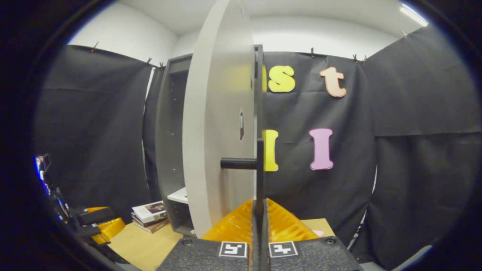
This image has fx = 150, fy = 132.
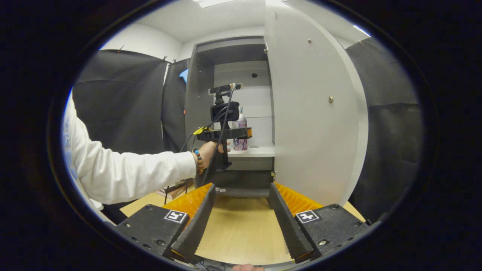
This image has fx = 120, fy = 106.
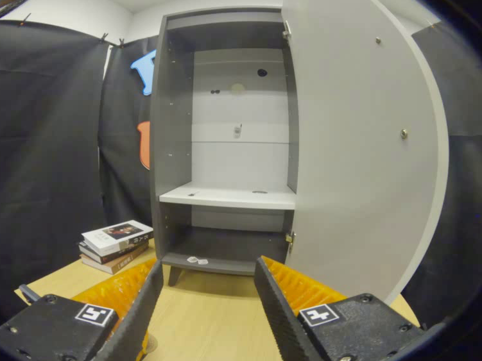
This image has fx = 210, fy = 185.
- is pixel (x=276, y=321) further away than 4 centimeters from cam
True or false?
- True.
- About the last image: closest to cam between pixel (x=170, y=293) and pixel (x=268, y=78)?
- Pixel (x=170, y=293).
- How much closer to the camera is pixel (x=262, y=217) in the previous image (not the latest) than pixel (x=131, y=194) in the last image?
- 51.9 centimeters.
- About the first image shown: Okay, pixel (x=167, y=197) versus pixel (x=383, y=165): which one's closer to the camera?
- Pixel (x=167, y=197).
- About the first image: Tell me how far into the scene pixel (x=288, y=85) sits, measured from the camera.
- 97.2 centimeters.
